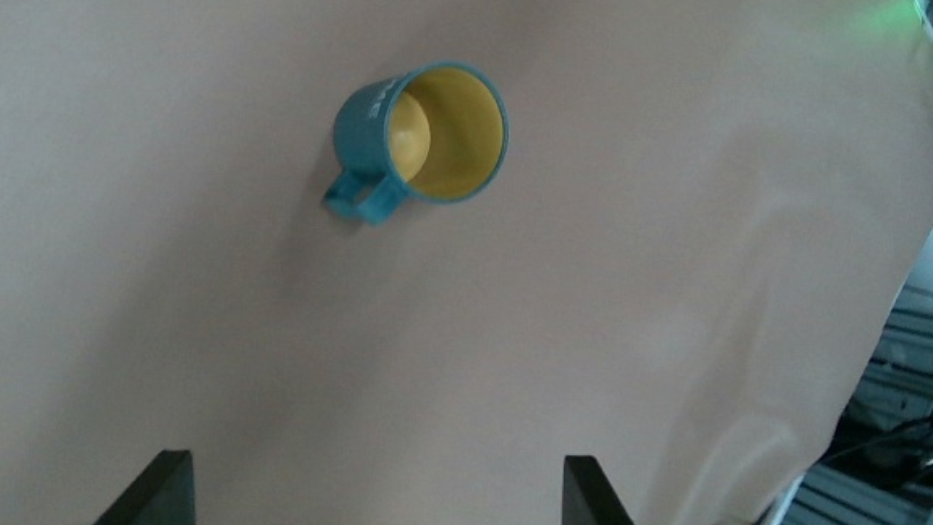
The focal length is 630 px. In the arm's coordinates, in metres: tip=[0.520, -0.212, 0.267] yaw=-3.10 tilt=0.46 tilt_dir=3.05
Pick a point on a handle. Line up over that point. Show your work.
Handle: pixel (387, 193)
Going straight down, the gripper lands at: (216, 272)
Gap right in the image ≈ 0.089 m
Gap up in the image ≈ 0.052 m
Image right, in the arm's axes = (cos(yaw), sin(yaw)) = (cos(-3.10), sin(-3.10)) = (-0.999, -0.042)
Image up, in the arm's axes = (-sin(yaw), cos(yaw)) = (0.042, -0.999)
Move = gap right × image right + gap up × image up = 0.089 × (-0.999, -0.042) + 0.052 × (0.042, -0.999) = (-0.087, -0.056) m
Goal = tip + move = (0.520, -0.212) + (-0.087, -0.056) = (0.433, -0.268) m
Distance to move = √((-0.087)² + (-0.056)²) = 0.103 m
Lined up to begin with (within 0.02 m)? 0.103 ≥ 0.02, so no
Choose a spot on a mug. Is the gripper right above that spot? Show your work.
Mug: pixel (420, 133)
Going straight down, the gripper lands at: (216, 272)
Gap right in the image ≈ 0.143 m
Gap up in the image ≈ 0.086 m
Image right, in the arm's axes = (cos(yaw), sin(yaw)) = (cos(-3.10), sin(-3.10)) = (-0.999, -0.042)
Image up, in the arm's axes = (-sin(yaw), cos(yaw)) = (0.042, -0.999)
Move = gap right × image right + gap up × image up = 0.143 × (-0.999, -0.042) + 0.086 × (0.042, -0.999) = (-0.139, -0.092) m
Goal = tip + move = (0.520, -0.212) + (-0.139, -0.092) = (0.381, -0.304) m
Distance to move = √((-0.139)² + (-0.092)²) = 0.167 m
Lined up (within 0.02 m)? 0.167 ≥ 0.02, so no
